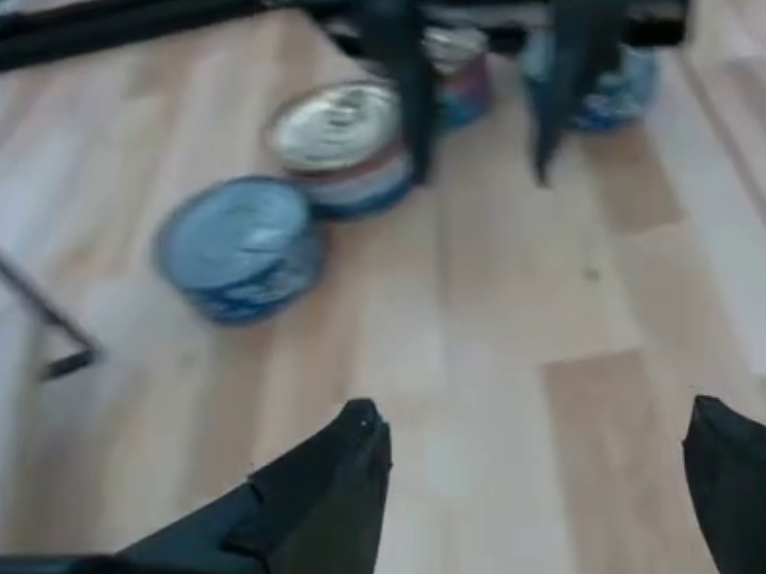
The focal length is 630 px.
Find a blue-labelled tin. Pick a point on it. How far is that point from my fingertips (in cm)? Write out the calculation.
Where the fingertips would meet: at (535, 433), depth ≈ 11.0 cm
Blue-labelled tin: at (241, 241), depth ≈ 33.2 cm
Forward = object depth - fingertip depth = 33.2 - 11.0 = 22.2 cm
Right of the fingertips ≈ -13.5 cm
Down from the fingertips ≈ -6.3 cm
Total distance = sqrt(forward^2 + right^2 + down^2) = sqrt(22.2^2 + (-13.5)^2 + (-6.3)^2) = 26.7 cm
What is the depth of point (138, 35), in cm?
58.8
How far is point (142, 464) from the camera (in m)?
0.29
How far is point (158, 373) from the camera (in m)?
0.33
